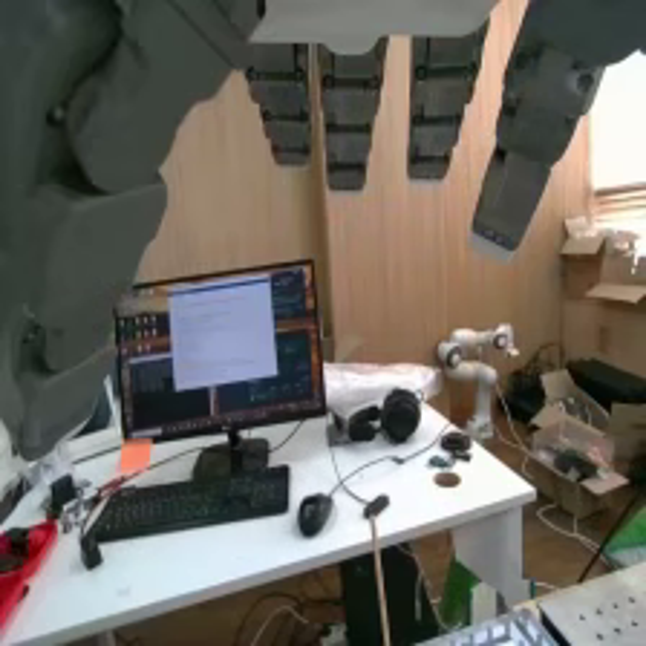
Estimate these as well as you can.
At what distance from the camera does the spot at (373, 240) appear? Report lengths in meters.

2.725 m

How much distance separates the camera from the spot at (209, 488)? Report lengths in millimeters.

954 mm

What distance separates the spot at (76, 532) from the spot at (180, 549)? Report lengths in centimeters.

28.5 cm

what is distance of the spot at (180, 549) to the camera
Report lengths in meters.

0.792 m

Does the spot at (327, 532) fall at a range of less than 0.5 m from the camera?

no

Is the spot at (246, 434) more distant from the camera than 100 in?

no

